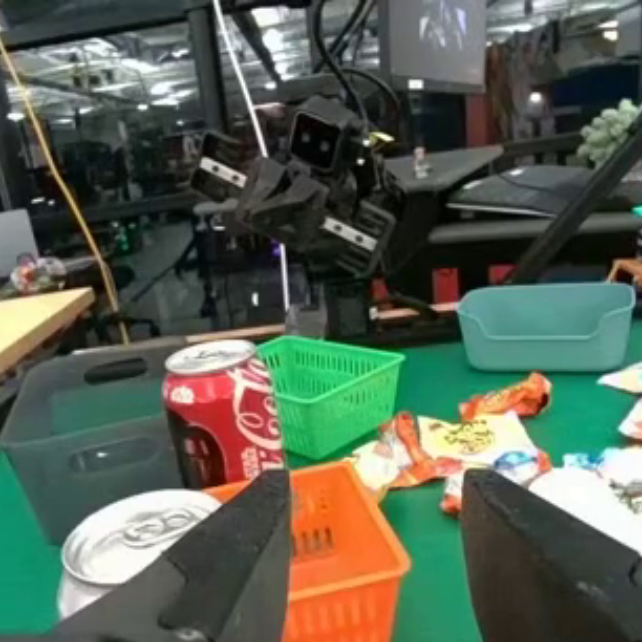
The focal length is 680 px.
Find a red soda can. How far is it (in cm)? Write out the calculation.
Position in the image: (217, 380)
Endpoints: (170, 422), (273, 402)
Size in pixels = √((273 - 170)² + (422 - 402)²) = 105 px
True size ≈ 6.0 cm
Distance from the camera = focal length × true size / size in pixels = 680 × 6.0 / 105 = 38.9 cm
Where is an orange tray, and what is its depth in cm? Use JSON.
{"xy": [349, 554], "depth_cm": 37.9}
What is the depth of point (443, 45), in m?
1.13
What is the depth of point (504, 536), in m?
0.09
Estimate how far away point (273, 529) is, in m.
0.08
